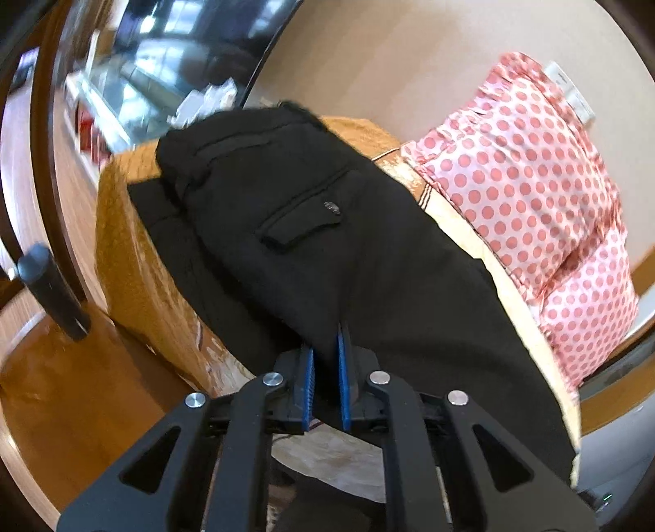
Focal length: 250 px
Query: In this picture, how far from the camera is the surface at (x=473, y=242)? I need it in centimeters.
Result: 40.4 centimetres
Query: Of the two, the surface at (x=249, y=402) and the surface at (x=416, y=84), which is closest to the camera?
Result: the surface at (x=249, y=402)
Query: Depth order question: does the surface at (x=490, y=221) come after the surface at (x=296, y=463) going away from the camera?
Result: yes
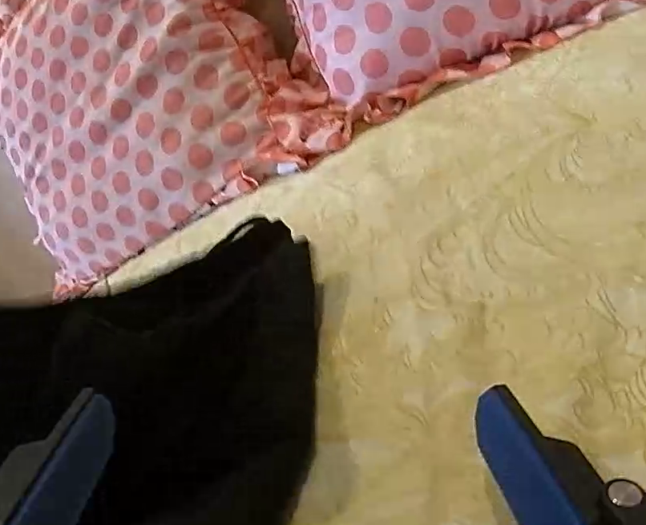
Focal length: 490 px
Query: In this picture, how far from the camera is the surface at (x=271, y=62)? I need it in centimeters.
Result: 52.1 centimetres
Query: Of the two, the surface at (x=248, y=153) and the surface at (x=318, y=289), which is closest to the camera?
Result: the surface at (x=318, y=289)
Query: Depth order question: does the surface at (x=498, y=80) come after the surface at (x=292, y=167) going away from the camera?
Result: no
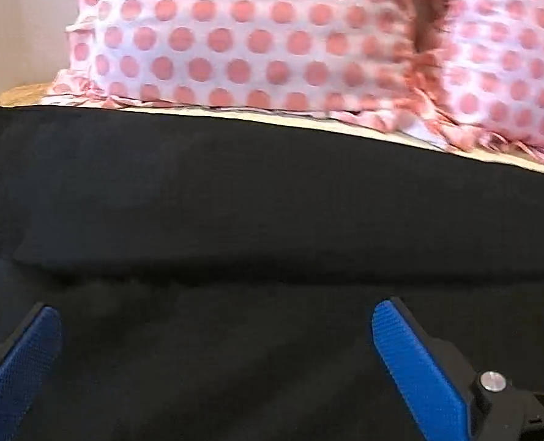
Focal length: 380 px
Query: In this picture, how far from the camera is the surface at (x=290, y=85)? I need it in centimeters.
Result: 40.7 centimetres
Query: Of the two, the surface at (x=352, y=342) and the surface at (x=290, y=22), which is closest to the camera?
Result: the surface at (x=352, y=342)
Query: Depth order question: does the surface at (x=90, y=290) come after the surface at (x=349, y=259) going away from the camera?
Result: no
